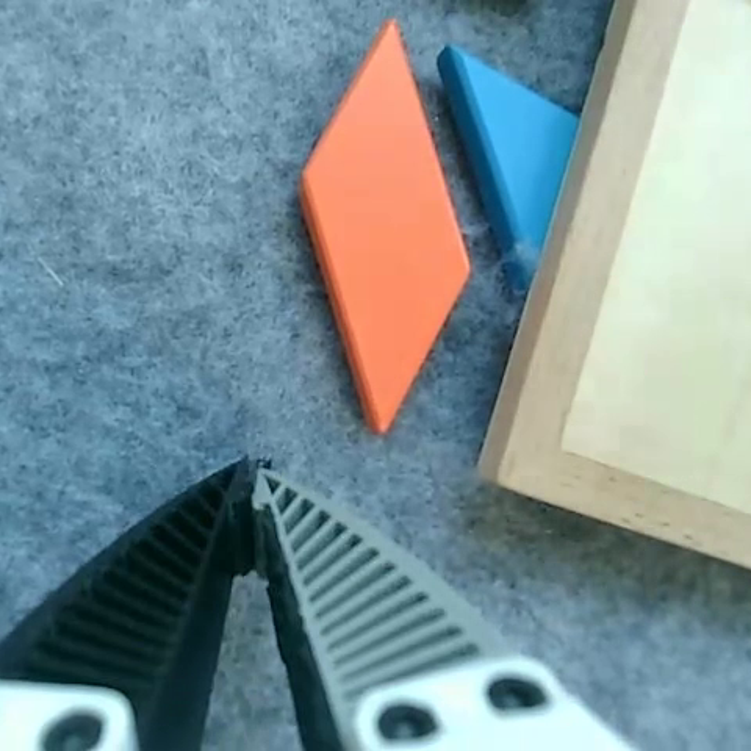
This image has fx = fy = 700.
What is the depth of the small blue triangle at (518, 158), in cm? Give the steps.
Actual size: about 2.0 cm
Endpoints: (470, 174), (573, 141)
Size in pixels = sqrt((573 - 470)^2 + (174 - 141)^2) = 108 px
Depth = focal length * actual size / size in pixels = 700 * 2.0 / 108 = 13.0 cm
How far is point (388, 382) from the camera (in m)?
0.126
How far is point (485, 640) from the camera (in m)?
0.082
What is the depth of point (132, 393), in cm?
12.9
